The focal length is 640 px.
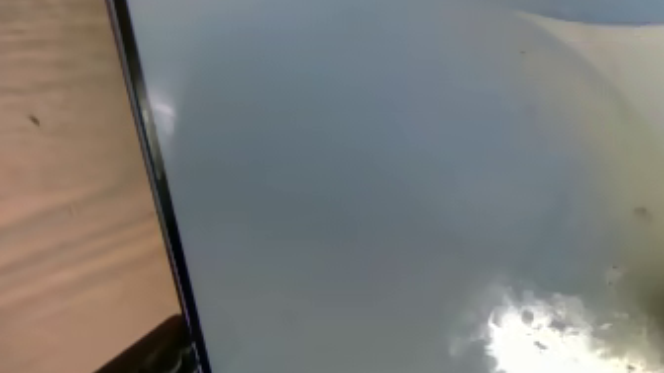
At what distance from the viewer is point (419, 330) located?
0.089m

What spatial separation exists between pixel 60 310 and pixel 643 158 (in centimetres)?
23.9

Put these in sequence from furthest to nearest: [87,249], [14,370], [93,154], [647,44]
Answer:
[14,370], [87,249], [93,154], [647,44]

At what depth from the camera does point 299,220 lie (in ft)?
0.267

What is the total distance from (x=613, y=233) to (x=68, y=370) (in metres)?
0.263

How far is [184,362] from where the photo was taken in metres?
0.089

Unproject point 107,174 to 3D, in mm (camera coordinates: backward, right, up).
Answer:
(-227, -72, 5)

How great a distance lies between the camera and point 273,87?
2.85 inches

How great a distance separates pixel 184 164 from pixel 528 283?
0.148 feet

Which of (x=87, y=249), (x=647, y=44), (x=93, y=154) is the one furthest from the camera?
(x=87, y=249)

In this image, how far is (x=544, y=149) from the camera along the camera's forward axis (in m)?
0.071

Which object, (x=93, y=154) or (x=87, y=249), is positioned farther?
(x=87, y=249)

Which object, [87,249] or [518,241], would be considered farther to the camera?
[87,249]

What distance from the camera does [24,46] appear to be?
18.4 centimetres

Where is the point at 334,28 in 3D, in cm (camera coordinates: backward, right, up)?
(-6.8, 0.0, 1.7)

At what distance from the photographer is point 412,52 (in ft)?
0.222

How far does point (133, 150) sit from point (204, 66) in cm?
15.9

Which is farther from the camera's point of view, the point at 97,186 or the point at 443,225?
the point at 97,186

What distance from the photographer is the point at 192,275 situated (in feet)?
0.289

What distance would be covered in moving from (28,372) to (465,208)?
0.250 meters

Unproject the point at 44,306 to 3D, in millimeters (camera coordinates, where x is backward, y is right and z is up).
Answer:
(-257, -102, -43)

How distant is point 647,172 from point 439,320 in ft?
0.111

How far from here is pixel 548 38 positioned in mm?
64
